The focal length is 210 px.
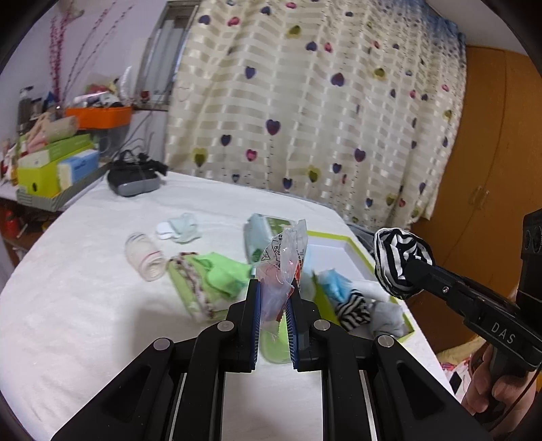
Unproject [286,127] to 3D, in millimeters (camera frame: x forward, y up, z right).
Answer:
(714, 383, 59)

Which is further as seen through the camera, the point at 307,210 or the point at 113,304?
the point at 307,210

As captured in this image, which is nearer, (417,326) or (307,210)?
(417,326)

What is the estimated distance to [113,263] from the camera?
0.254 m

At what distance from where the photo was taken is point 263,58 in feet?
1.870

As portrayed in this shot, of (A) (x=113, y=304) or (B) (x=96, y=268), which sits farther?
(B) (x=96, y=268)

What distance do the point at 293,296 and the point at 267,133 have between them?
780 mm

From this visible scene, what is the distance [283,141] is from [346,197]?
1.436 feet

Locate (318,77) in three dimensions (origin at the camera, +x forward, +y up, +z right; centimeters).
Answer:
(61.5, 57.0, 17.8)

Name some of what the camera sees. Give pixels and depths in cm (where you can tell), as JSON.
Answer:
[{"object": "striped sock", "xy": [353, 307], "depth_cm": 25.5}, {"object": "heart-print curtain", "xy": [321, 118], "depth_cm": 72.8}, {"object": "rolled white sock", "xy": [146, 256], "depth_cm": 24.1}, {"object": "green cloth", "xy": [217, 274], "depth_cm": 26.4}, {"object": "clear crinkly plastic packet", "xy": [282, 261]}]

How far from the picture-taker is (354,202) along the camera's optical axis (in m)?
0.985

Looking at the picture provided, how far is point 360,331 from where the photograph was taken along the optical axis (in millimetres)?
280

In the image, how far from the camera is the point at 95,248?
0.258 meters

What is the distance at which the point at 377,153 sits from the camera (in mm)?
832

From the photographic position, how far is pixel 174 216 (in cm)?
40.6

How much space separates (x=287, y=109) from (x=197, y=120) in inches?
12.92

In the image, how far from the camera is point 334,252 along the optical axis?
0.461 metres

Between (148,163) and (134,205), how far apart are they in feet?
0.434
